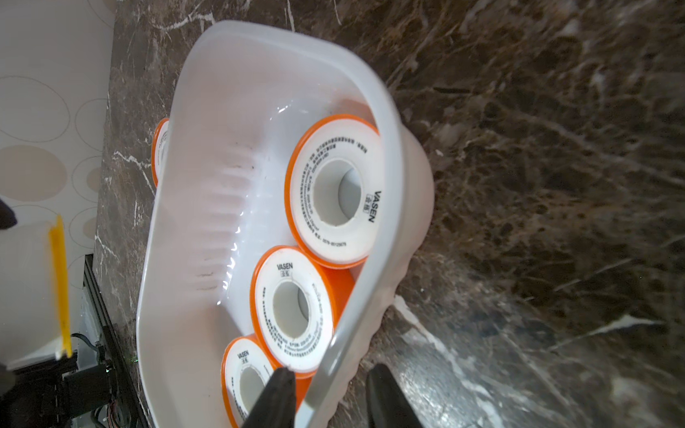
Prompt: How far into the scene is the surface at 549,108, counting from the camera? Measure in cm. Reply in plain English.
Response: It's roughly 11.2 cm from the lens.

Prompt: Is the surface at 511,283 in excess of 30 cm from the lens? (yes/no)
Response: no

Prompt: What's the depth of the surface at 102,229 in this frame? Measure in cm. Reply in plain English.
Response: The depth is 52.3 cm.

